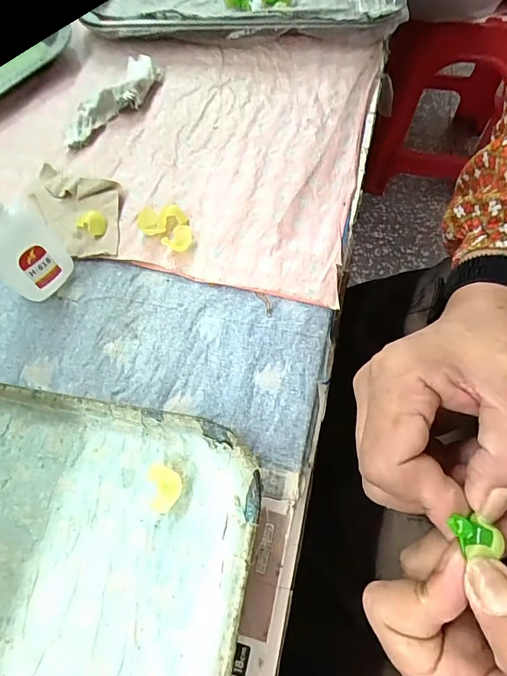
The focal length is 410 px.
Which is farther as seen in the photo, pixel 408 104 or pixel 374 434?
pixel 408 104

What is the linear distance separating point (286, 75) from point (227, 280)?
219 mm

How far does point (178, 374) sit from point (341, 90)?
0.28 metres

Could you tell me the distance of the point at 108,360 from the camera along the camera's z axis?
10.49 inches

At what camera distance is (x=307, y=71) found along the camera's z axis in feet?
1.21

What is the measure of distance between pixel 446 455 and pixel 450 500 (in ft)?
0.14

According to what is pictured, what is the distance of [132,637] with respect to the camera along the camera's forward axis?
202mm

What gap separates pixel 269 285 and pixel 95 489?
0.549 ft

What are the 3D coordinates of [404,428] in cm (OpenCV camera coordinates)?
(6.3, 3.8, 17.1)

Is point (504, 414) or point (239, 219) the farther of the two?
point (239, 219)

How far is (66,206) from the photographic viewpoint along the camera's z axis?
31.8 cm

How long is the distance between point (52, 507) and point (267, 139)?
1.016ft

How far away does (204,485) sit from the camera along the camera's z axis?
0.23 meters

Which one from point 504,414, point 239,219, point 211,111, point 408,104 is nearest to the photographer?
point 504,414

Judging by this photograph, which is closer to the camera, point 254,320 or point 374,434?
point 374,434

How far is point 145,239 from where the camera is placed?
0.30m

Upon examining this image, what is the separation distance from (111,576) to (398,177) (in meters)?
1.14

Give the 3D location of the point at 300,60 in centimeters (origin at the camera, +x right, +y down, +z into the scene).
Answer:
(4.3, -25.5, 37.4)

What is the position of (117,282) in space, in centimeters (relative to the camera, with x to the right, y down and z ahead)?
(-9.7, -4.0, 29.1)

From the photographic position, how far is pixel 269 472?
0.23 meters

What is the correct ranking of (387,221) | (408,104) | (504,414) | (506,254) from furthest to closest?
(387,221), (408,104), (506,254), (504,414)

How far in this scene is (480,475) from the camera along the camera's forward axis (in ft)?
0.55

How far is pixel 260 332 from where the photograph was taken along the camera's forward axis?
26.9 centimetres
